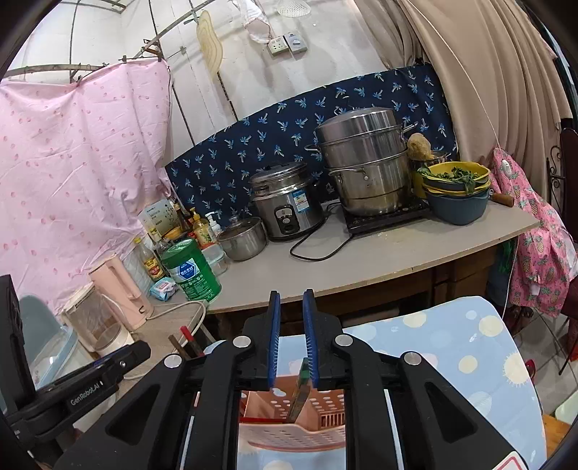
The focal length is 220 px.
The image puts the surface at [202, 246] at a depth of 971 mm.
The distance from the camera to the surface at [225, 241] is 807 mm.
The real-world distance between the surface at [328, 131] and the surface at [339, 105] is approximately 352 mm.
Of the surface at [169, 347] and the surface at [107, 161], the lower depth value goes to the surface at [169, 347].
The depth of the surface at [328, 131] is 603 mm.
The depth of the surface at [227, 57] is 839 mm.
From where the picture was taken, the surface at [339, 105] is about 818 mm away.
